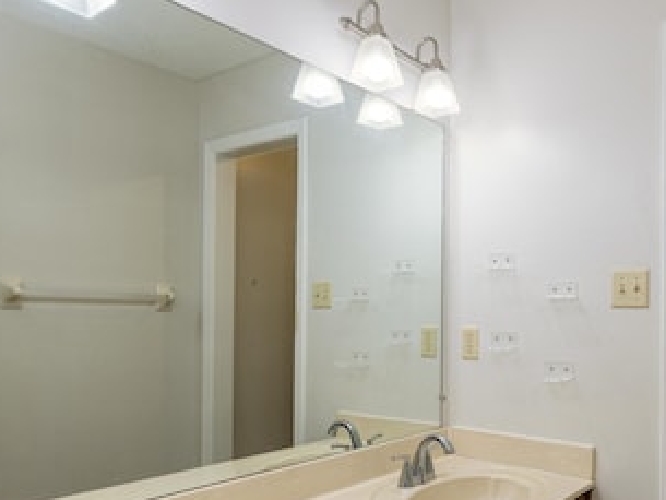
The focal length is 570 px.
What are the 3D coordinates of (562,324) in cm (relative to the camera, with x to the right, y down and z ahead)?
(72, 23, 167)

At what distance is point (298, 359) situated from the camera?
168 centimetres

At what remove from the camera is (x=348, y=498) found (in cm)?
153

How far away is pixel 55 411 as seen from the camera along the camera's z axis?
4.13 ft

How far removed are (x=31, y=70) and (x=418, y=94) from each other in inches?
43.3

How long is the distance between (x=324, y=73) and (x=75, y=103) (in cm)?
66

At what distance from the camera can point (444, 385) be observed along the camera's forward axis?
196cm

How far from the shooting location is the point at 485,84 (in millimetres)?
1981

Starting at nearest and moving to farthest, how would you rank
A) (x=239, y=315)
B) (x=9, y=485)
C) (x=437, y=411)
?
(x=9, y=485) → (x=239, y=315) → (x=437, y=411)

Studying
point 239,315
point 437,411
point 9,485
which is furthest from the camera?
point 437,411

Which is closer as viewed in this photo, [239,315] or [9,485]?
[9,485]

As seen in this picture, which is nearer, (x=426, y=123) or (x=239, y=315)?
(x=239, y=315)

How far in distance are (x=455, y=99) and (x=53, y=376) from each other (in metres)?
1.40

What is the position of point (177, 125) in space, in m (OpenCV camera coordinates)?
(-0.33, -0.27, 1.47)

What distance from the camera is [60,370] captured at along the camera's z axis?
4.22 feet

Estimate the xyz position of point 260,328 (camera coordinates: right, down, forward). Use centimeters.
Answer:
(-17, 22, 160)

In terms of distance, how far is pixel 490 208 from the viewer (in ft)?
6.26

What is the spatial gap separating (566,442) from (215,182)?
124cm

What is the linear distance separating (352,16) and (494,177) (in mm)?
649

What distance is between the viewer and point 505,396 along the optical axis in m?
1.79

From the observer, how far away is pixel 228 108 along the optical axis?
1547 millimetres

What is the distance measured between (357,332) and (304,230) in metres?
0.36

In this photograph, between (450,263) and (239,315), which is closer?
(239,315)
